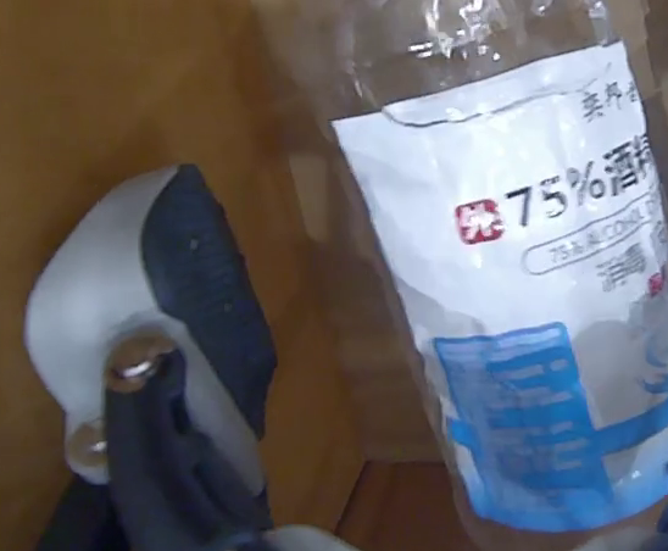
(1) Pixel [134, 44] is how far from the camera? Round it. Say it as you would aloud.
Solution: thirteen centimetres
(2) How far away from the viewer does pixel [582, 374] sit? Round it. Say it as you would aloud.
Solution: ten centimetres
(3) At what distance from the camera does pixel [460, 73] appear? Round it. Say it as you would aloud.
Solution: nine centimetres
